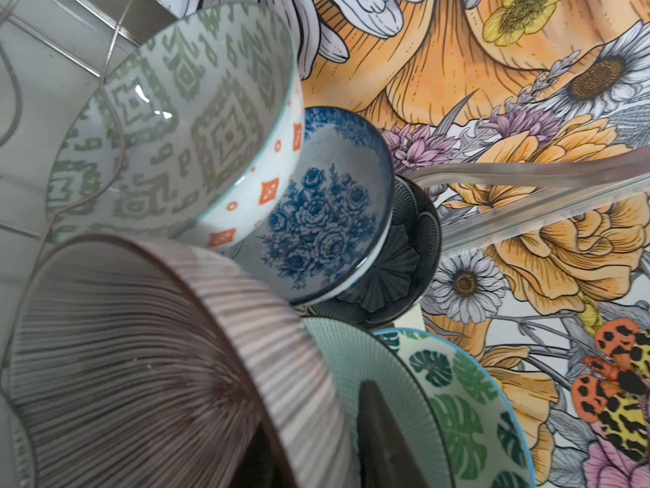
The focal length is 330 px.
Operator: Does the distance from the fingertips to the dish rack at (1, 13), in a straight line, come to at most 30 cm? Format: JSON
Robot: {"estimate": true}
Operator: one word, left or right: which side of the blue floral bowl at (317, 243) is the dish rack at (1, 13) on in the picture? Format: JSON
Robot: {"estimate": "left"}
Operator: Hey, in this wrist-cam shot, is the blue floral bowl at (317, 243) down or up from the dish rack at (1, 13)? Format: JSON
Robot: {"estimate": "down"}
